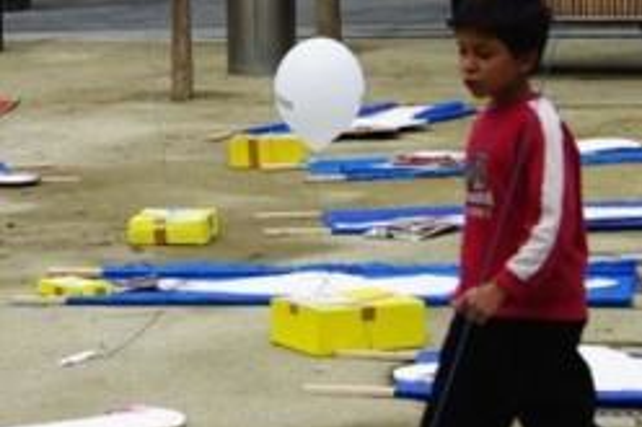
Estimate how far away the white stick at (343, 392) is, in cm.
760.9
